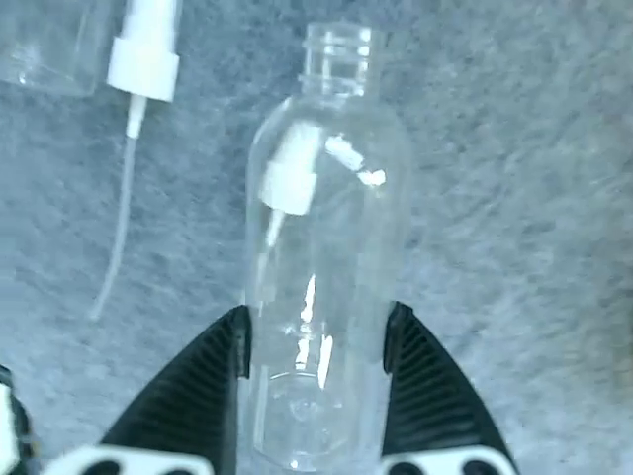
How far away does point (x=329, y=78) sit from the point where this was shot? Report lengths in centimeters. Digits only. 16.6
How far away does point (x=257, y=170) sit from the point where this was shot? Report lengths in centimeters. Digits only. 18.0
How far away does point (x=216, y=303) sit from the point where this was shot? Report lengths in centimeters. Digits only. 20.7
How far away does point (x=137, y=432) sit from the point where this was shot? Report lengths in centimeters. Digits only. 7.8
How far away does point (x=118, y=90) sit from the point where this was shot? Report lengths in centimeters. Digits only. 17.7
